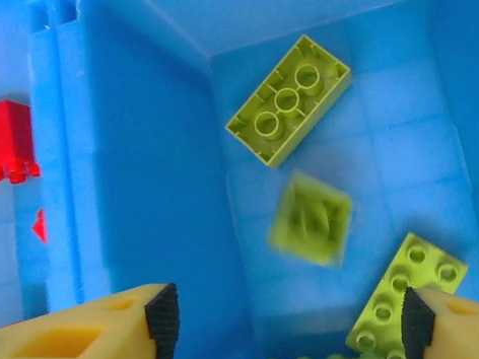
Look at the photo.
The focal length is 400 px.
**Question:** How far back from the lens is the red lego seen at <0, 140>, in centimeters?
**Answer:** 23.3 cm

**Question:** distance left right from fingers to the lime green lego seen at <311, 218>, in centimeters?
**Answer:** Right by 1.0 cm

**Question:** Looking down the gripper's axis, how far ahead of the tips is the lime green lego seen at <311, 218>, in centimeters?
**Answer:** 8.3 cm

**Question:** Find the left/right offset of the red lego seen at <0, 140> relative to the tips of the gripper. In centimeters, please.
**Answer:** Left by 17.1 cm

